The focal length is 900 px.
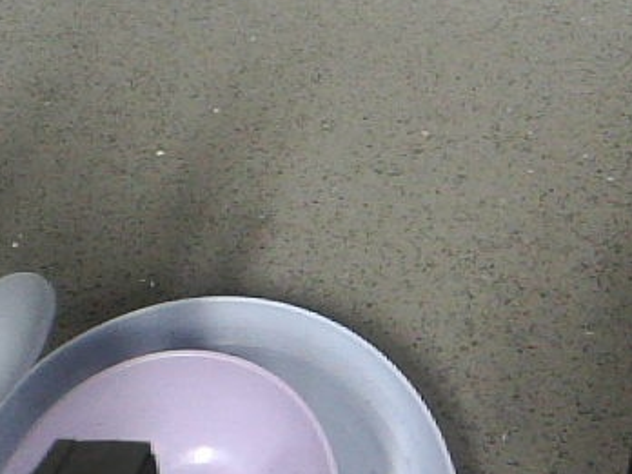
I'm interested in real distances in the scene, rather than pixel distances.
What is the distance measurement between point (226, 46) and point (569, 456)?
0.324 metres

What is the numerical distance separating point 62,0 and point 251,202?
0.212 m

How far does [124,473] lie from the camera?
102 millimetres

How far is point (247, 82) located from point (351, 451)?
24.7 cm

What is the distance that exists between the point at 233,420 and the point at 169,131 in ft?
0.665

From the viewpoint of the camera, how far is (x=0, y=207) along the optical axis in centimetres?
51.4

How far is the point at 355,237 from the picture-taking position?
482 millimetres

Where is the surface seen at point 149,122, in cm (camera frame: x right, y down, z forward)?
(-9.6, -6.7, 54.0)

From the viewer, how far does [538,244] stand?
18.45 inches

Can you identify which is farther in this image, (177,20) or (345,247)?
(177,20)

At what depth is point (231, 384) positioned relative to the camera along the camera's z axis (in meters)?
0.386

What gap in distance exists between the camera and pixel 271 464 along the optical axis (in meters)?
0.398

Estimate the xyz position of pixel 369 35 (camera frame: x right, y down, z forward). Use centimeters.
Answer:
(3.4, -12.6, 56.6)

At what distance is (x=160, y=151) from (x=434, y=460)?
24.8 cm

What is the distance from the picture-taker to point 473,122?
1.704 feet

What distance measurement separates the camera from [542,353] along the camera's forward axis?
1.420ft

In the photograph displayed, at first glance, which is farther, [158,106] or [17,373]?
[158,106]

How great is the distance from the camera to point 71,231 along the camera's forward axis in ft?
1.641

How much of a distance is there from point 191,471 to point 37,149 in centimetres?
22.6

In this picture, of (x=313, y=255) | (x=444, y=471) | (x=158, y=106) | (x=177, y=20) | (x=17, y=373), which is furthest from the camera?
(x=177, y=20)

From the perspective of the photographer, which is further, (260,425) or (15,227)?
(15,227)

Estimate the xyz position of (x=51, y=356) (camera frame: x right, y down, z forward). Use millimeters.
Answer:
(-121, 55, 426)

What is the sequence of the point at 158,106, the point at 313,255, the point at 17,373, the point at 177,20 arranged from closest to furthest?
the point at 17,373, the point at 313,255, the point at 158,106, the point at 177,20
